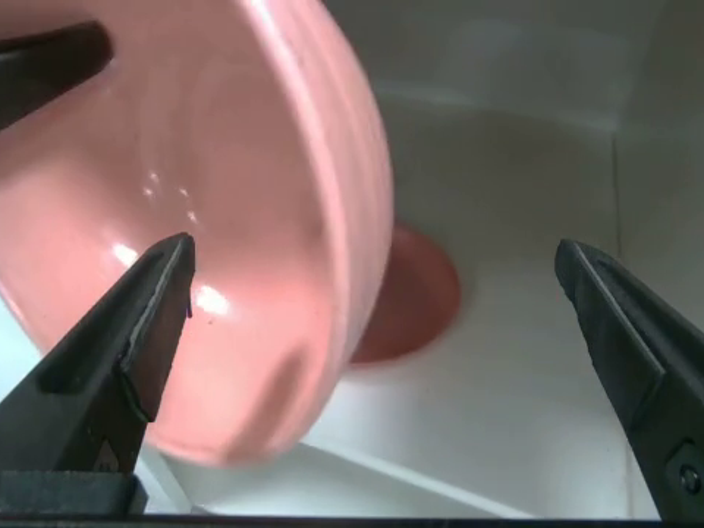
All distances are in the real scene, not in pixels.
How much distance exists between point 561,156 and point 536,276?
0.229 meters

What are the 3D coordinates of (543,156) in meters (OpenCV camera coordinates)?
(0.238, -0.134, 0.591)

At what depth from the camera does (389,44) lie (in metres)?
0.613

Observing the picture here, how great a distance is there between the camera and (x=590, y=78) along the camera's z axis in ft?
1.828

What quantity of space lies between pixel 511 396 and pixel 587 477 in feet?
0.223

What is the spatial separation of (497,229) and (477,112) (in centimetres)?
21.7

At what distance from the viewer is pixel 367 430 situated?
0.321 meters

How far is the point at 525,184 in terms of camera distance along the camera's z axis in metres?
0.550

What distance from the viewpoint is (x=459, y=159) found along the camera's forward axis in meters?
0.590

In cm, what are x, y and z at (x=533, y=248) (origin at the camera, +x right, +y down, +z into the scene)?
(17.8, -1.5, 46.8)

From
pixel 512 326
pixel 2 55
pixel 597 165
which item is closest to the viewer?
pixel 2 55

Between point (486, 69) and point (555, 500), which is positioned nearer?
point (555, 500)

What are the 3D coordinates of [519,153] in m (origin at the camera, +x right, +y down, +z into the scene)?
(0.209, -0.138, 0.594)

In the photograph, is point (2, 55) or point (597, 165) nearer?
point (2, 55)

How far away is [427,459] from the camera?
308 millimetres

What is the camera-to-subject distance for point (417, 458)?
309 mm

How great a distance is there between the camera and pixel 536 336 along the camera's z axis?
385mm

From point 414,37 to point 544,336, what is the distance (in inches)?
16.22

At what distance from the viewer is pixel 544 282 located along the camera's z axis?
43.3 cm

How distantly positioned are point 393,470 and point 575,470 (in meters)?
0.116

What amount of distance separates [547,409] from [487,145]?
1.224ft

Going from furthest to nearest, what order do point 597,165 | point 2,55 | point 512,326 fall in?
point 597,165 → point 512,326 → point 2,55

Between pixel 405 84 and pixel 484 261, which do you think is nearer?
pixel 484 261
